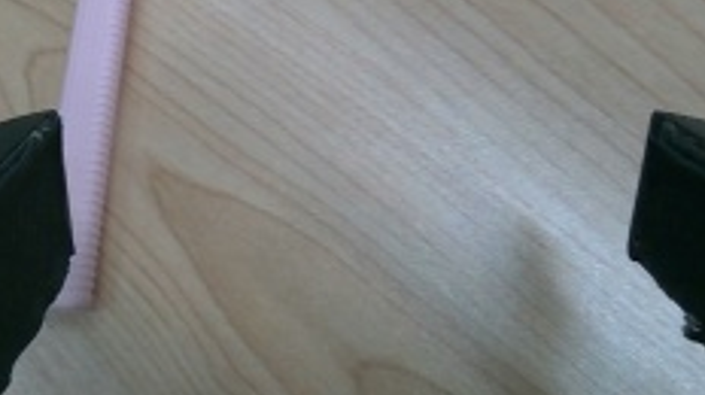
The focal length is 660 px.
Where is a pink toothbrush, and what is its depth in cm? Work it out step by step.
Position in the image: (95, 50)
Edge pixels: (78, 18), (126, 25)
Size in the image = √((126 − 78)² + (25 − 18)²) = 49 px
True size ≈ 1.1 cm
Distance = focal length × true size / size in the image = 660 × 1.1 / 49 = 14.8 cm
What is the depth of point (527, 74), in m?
0.142
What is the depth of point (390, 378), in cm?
12.4
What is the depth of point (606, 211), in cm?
13.1
